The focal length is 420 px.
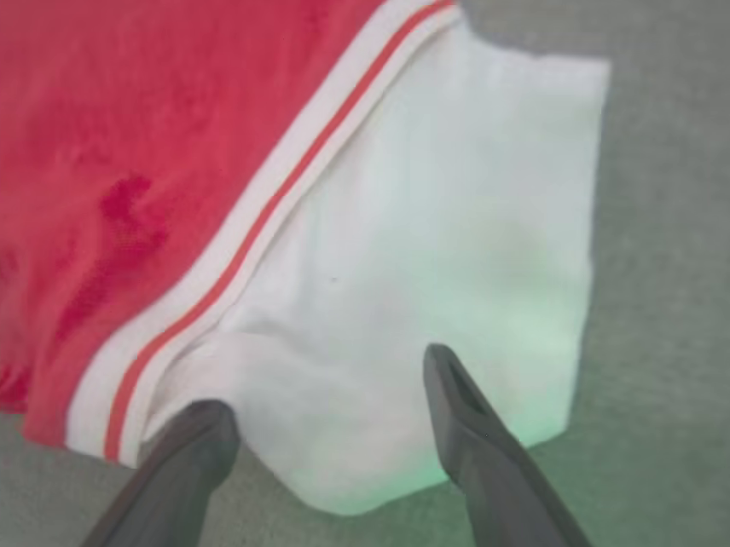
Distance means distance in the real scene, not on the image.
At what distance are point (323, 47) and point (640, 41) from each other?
0.09 meters

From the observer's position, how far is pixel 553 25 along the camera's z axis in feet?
0.43

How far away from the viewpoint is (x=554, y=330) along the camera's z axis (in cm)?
12.0

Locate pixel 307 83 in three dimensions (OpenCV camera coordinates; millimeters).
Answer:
(-18, -58, 127)

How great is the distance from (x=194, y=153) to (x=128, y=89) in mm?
35

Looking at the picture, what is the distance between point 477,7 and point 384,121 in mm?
49

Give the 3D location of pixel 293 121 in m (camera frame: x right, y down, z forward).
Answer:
(-0.022, -0.046, 0.126)

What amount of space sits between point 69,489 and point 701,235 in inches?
8.55

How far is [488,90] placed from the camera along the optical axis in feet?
0.41

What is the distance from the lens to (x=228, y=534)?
129mm

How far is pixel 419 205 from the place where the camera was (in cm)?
12.2

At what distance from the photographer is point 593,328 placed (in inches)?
4.82

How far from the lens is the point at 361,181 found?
0.12 metres

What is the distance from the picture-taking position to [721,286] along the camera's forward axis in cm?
12.1

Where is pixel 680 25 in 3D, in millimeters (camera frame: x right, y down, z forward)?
(94, -74, 129)

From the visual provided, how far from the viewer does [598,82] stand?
129mm

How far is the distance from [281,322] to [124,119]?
3.44 inches

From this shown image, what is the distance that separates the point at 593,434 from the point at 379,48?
0.418 ft
